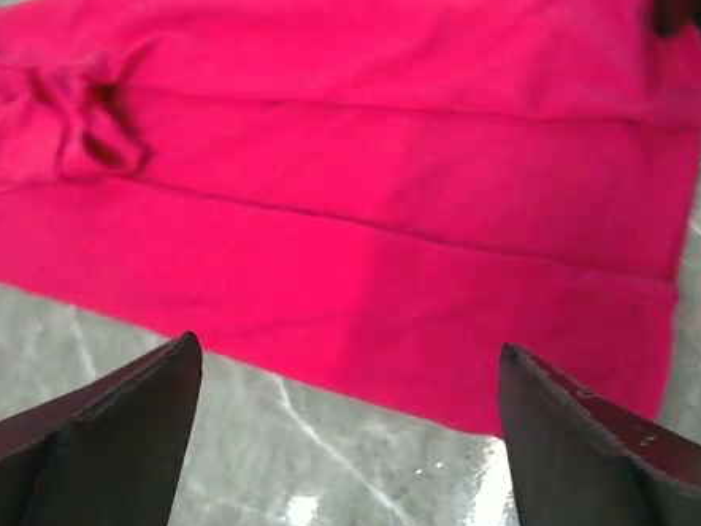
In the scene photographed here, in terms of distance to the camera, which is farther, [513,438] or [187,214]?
[187,214]

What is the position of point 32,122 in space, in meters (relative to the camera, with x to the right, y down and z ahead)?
(-0.222, -0.098, 0.443)

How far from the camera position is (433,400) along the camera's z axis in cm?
28.8

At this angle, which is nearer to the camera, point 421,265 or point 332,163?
point 421,265

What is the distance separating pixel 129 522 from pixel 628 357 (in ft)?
0.69

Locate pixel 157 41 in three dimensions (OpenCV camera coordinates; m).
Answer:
(-0.126, -0.144, 0.414)

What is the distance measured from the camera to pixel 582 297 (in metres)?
0.26

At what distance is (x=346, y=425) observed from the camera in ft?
1.02

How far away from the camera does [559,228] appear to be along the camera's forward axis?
278 millimetres

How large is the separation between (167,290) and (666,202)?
27.6 cm

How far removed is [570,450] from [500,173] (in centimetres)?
22.3

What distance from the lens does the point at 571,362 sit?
0.26m

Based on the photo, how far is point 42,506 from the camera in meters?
0.08

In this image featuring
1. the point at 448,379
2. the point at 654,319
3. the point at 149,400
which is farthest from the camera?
the point at 448,379

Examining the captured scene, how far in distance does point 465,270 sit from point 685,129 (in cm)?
11.1

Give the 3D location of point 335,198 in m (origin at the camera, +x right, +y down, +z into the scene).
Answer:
(-0.008, -0.034, 0.335)

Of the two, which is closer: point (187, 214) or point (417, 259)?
point (417, 259)

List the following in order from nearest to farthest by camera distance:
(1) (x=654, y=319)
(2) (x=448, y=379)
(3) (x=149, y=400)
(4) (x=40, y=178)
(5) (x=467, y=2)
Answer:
(3) (x=149, y=400) → (1) (x=654, y=319) → (2) (x=448, y=379) → (5) (x=467, y=2) → (4) (x=40, y=178)

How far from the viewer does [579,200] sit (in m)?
0.28

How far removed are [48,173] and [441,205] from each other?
0.27 metres

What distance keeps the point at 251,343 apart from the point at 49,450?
26.4 centimetres

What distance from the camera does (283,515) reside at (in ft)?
1.04

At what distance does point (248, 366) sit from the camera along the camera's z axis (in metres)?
0.34
